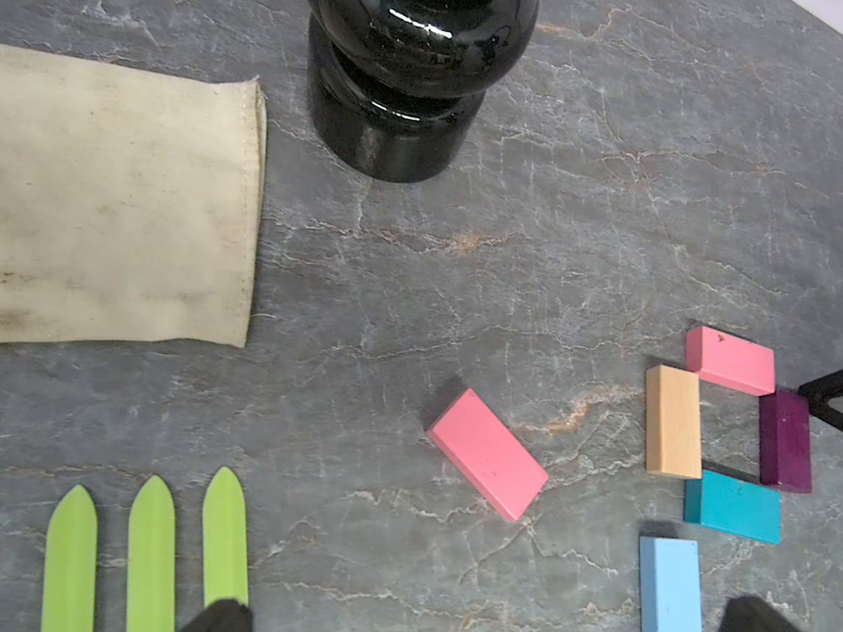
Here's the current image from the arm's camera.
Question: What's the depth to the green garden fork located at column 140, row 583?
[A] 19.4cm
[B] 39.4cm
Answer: [A] 19.4cm

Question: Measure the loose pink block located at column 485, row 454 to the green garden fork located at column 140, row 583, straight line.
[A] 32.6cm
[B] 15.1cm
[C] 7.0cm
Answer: [B] 15.1cm

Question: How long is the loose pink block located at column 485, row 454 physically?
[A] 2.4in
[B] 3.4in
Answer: [A] 2.4in

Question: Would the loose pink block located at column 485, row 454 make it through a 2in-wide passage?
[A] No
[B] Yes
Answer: [B] Yes

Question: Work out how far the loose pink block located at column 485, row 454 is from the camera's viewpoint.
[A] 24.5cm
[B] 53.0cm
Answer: [A] 24.5cm

